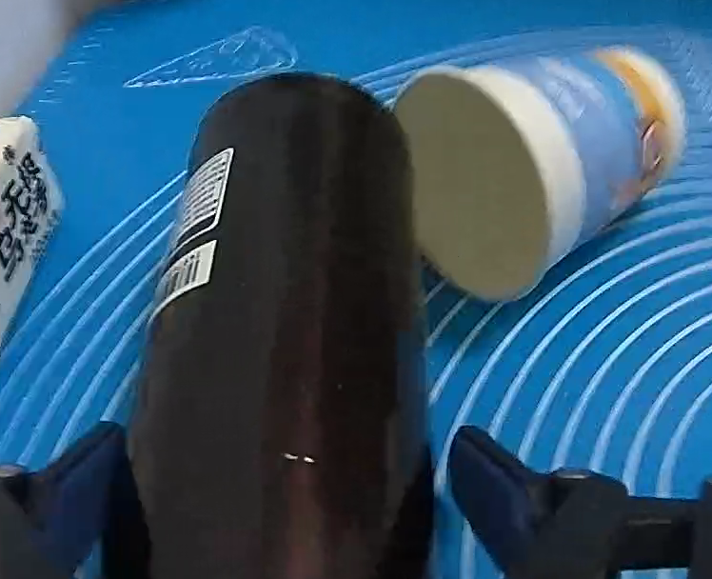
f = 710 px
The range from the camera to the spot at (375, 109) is 0.186 meters.
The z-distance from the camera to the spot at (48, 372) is 0.210 meters.
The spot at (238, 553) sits 0.101 meters from the camera.
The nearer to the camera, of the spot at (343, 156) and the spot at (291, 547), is the spot at (291, 547).
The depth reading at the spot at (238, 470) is 0.110 meters.
